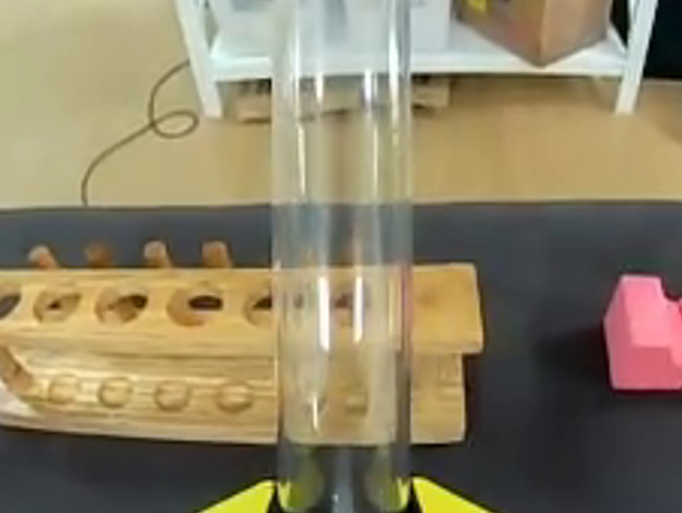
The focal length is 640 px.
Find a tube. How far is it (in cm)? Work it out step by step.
Location: (345, 218)
Endpoints: (279, 358), (409, 356)
Span in the image = √((409 − 279)² + (358 − 356)²) = 130 px
True span ≈ 2.1 cm
Depth = focal length × true span / span in the image = 640 × 2.1 / 130 = 10.3 cm
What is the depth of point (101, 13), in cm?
227.1
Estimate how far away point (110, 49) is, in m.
2.066
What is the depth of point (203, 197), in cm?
153.8
